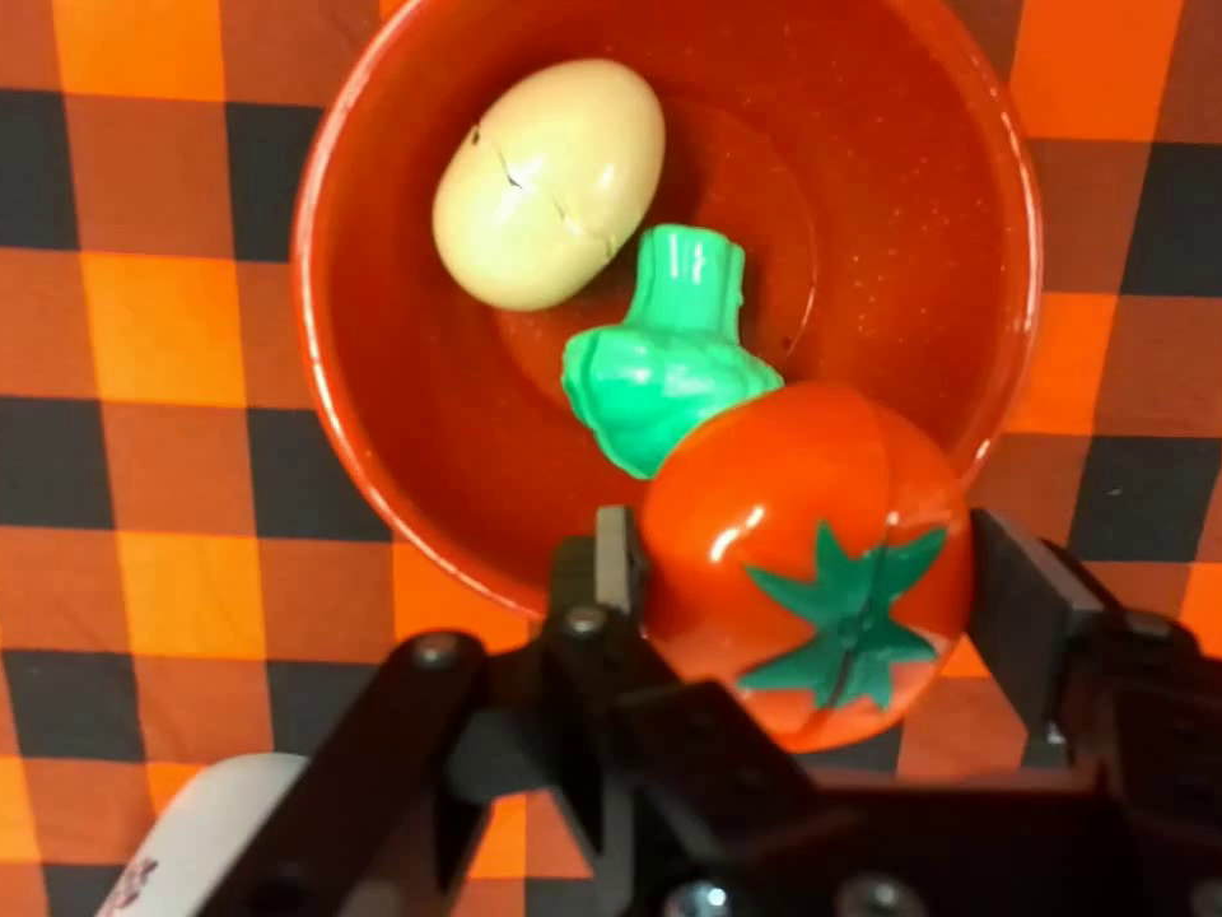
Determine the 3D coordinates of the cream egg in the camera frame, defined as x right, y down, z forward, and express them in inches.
(-0.7, -2.4, 8.4)
